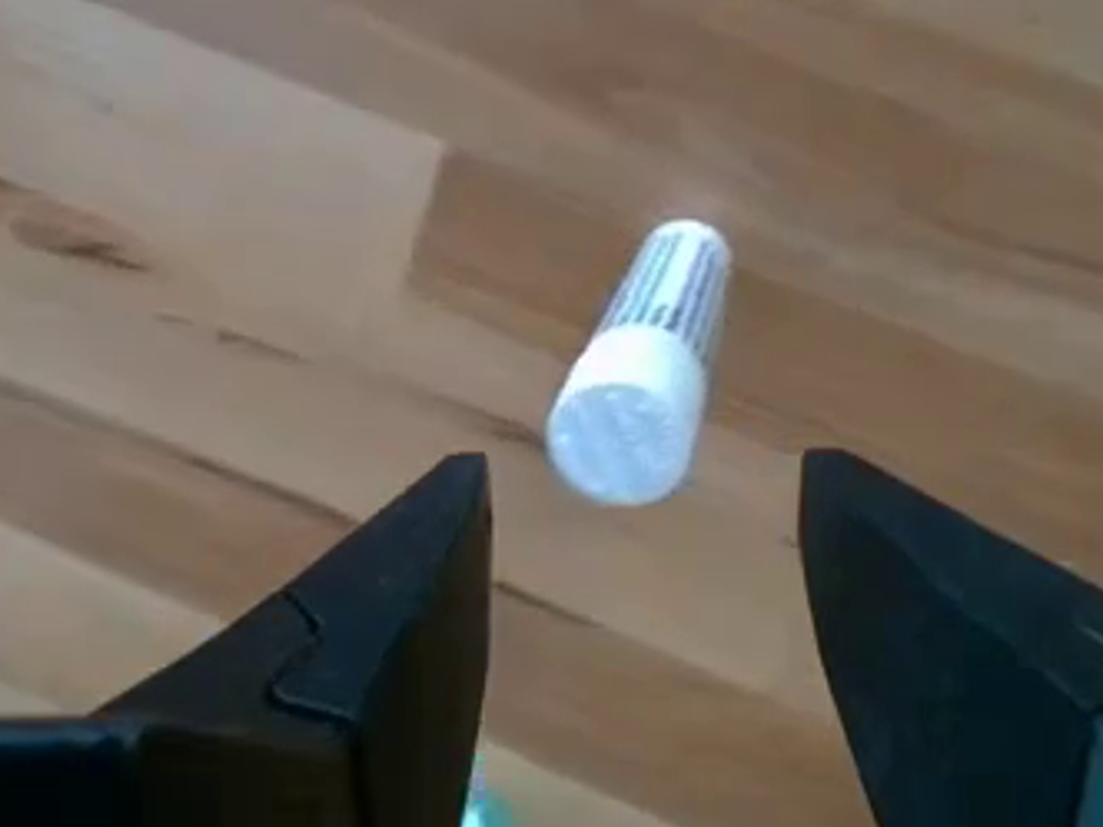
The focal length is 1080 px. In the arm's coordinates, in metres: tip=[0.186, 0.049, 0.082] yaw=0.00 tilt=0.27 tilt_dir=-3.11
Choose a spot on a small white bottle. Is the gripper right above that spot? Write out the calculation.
Small white bottle: pixel (642, 363)
Where the gripper would land: (697, 405)
Error right in the picture: about -0.007 m
Error up in the picture: about 0.004 m
Picture right, in the arm's axes = (cos(yaw), sin(yaw)) = (cos(0.00), sin(0.00)) = (1.000, 0.000)
Picture up, in the arm's axes = (-sin(yaw), cos(yaw)) = (0.000, 1.000)
Move = error right * picture right + error up * picture up = -0.007 * (1.000, 0.000) + 0.004 * (0.000, 1.000) = (-0.007, 0.004) m
New position = tip + move = (0.186, 0.049) + (-0.007, 0.004) = (0.179, 0.053) m
Distance to move = sqrt((-0.007)^2 + 0.004^2) = 0.008 m
Lined up (within 0.02 m)? 0.008 < 0.02, so yes
